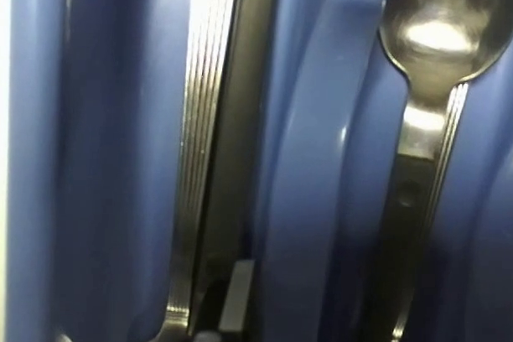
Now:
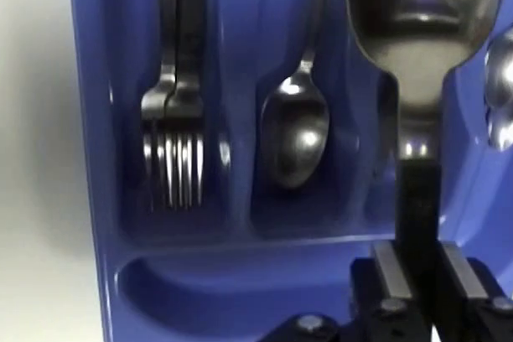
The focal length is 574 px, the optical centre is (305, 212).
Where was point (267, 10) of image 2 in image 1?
[344, 235]
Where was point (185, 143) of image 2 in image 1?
out of view
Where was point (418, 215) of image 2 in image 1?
moved
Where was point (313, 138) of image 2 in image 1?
out of view
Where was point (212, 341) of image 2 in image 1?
out of view
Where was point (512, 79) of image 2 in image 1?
out of view
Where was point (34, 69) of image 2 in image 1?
out of view
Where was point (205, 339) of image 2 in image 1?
out of view
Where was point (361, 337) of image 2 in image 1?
on the gripper
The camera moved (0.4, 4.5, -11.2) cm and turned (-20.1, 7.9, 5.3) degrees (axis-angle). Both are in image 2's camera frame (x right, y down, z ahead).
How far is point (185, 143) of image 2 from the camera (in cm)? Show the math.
Match in image 1: out of view, so can't triangulate
Depth by eye ≈ 30.5 cm
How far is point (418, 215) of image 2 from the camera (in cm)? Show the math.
Match in image 1: it moved, so can't triangulate
Depth by eye ≈ 15.9 cm
